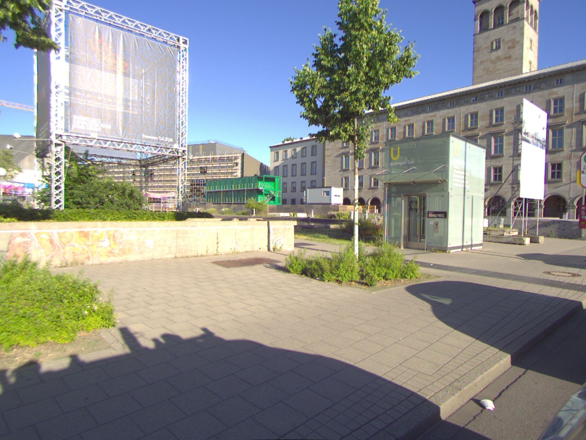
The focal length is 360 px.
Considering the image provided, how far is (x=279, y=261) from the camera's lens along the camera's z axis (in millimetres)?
9308

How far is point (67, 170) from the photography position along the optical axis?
48.3 feet

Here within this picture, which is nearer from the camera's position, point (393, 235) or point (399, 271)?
point (399, 271)

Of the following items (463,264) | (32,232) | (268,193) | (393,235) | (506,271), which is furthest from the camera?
(268,193)

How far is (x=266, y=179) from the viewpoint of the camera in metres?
77.9

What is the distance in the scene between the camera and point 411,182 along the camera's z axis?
14.4 m

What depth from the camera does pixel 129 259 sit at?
28.5 ft

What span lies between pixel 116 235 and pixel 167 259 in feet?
4.23

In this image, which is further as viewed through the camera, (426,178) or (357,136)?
(426,178)

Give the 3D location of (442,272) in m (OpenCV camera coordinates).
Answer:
(3.56, 1.19, 8.70)

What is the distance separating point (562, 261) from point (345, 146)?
65264 millimetres

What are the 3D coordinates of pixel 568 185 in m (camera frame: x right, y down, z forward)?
(35.57, -4.24, 47.04)

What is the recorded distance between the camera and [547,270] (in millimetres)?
9368

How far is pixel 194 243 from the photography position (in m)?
9.80

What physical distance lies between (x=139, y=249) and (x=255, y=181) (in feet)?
225

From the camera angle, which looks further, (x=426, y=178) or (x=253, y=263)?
(x=426, y=178)

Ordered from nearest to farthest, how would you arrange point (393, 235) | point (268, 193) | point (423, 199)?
point (393, 235), point (423, 199), point (268, 193)

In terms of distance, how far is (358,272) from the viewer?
287 inches

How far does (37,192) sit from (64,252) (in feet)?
30.2

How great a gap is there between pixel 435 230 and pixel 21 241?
41.3 feet

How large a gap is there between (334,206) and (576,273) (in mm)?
51210

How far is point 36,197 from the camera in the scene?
50.4 feet

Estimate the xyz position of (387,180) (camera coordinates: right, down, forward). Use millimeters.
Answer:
(3912, -1588, 15064)
